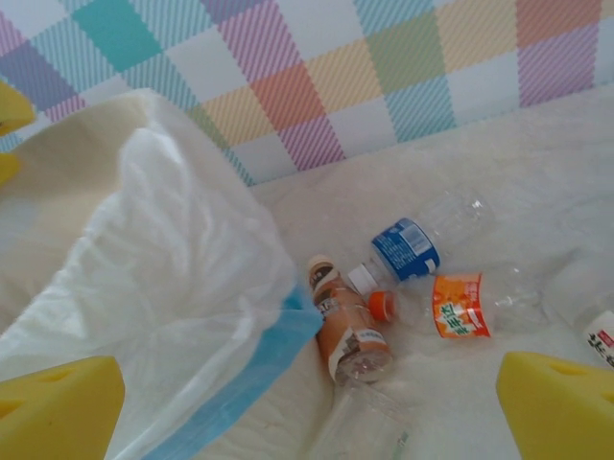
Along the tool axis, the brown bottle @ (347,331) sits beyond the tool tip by 0.202 metres.
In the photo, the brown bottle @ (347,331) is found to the right of the gripper.
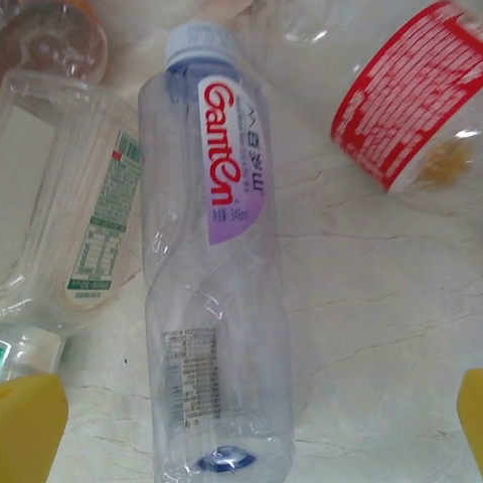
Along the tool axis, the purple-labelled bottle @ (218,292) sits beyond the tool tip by 0.055 metres.
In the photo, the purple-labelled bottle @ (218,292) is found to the left of the gripper.
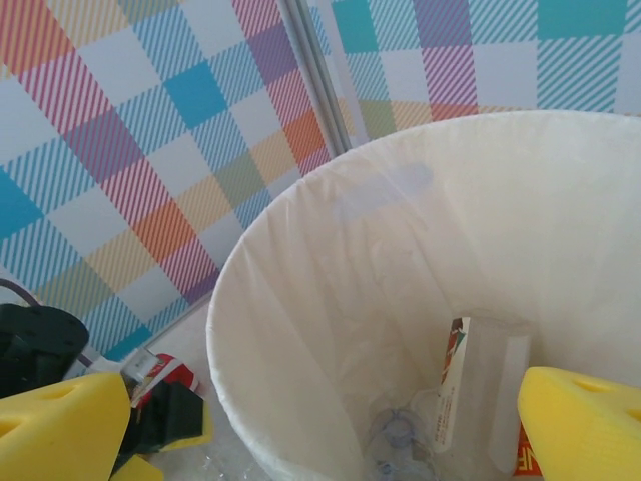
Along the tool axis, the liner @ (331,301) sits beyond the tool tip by 0.203 metres.
